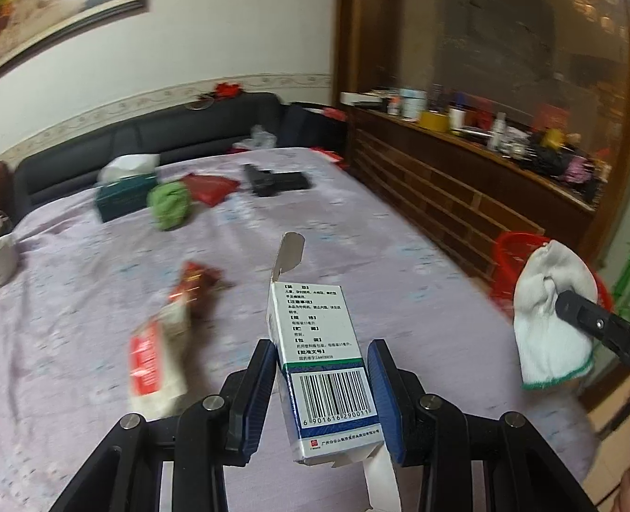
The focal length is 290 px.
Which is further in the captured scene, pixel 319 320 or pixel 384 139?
pixel 384 139

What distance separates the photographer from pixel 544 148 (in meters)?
0.473

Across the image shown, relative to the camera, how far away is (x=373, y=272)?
13.21 inches

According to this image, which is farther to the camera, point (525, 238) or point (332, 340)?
point (525, 238)

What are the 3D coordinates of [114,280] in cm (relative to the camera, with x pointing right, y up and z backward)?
(-26.4, -2.8, -31.2)

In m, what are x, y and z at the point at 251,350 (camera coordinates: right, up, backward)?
(-0.057, -0.084, -0.244)

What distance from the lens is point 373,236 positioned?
15.75 inches

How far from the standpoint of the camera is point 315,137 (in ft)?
4.338

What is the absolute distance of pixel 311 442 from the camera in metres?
0.082

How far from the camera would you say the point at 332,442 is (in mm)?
84

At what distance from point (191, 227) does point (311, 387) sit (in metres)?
0.385

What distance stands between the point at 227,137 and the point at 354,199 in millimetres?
1185

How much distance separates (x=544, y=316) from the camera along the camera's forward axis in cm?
13.9

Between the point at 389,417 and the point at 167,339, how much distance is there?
0.189 meters

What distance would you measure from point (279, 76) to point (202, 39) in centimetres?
55.4

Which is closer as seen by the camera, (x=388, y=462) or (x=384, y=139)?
(x=388, y=462)

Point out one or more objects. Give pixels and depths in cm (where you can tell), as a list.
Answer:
- medicine box (320,336): 11.3 cm
- worktop (67,382)

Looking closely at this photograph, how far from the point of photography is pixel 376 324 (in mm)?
270
